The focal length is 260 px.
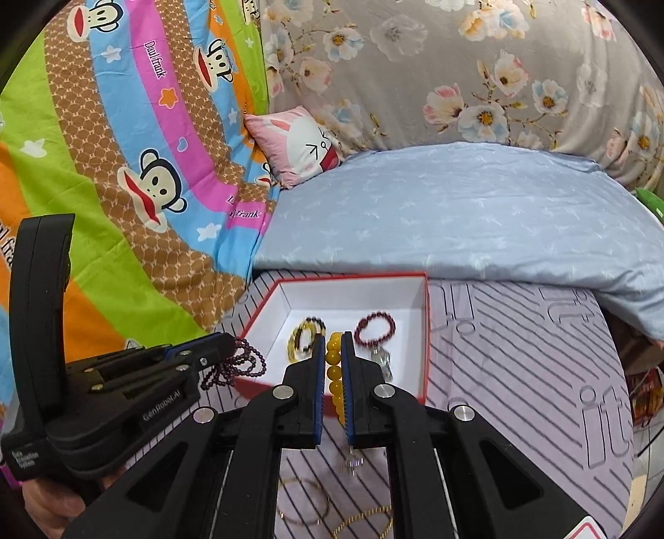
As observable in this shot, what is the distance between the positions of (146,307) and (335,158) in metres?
0.979

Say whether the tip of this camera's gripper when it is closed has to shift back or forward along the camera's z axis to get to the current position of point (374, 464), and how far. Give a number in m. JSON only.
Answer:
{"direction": "forward", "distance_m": 0.078}

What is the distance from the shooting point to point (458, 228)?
1.467ft

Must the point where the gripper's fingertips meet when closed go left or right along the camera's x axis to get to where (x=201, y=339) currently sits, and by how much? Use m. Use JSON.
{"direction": "left", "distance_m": 0.092}

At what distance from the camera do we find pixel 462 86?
68.6 cm

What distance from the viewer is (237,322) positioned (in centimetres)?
43.7

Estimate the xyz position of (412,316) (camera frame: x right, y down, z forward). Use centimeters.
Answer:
(11.4, 5.4, 35.6)

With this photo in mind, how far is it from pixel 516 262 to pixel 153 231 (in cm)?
67.3

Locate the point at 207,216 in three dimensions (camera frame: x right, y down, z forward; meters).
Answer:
(-0.320, -0.161, 0.589)

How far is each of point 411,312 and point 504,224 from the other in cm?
28.6

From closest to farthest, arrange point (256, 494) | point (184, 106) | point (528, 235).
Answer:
point (256, 494) < point (528, 235) < point (184, 106)

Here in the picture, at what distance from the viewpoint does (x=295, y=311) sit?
0.429 meters

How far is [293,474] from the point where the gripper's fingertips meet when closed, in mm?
195

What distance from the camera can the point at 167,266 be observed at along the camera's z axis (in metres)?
0.447

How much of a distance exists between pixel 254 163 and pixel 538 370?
97.7 cm

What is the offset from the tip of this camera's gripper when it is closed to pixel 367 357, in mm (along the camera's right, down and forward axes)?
(42, 63, 190)

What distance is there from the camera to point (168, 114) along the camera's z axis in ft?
1.531

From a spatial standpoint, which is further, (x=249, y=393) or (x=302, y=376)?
(x=249, y=393)

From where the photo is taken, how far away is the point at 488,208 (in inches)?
19.03

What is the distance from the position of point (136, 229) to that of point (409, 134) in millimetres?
1041

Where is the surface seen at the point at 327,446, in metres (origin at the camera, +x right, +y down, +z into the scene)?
(-0.006, 0.179, 0.235)

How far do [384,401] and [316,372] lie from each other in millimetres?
29

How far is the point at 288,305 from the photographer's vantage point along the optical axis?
428 mm

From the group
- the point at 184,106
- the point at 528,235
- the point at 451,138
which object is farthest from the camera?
the point at 451,138

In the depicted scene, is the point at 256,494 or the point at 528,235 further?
the point at 528,235

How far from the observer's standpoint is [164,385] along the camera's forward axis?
0.084m

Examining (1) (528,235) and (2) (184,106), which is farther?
(2) (184,106)
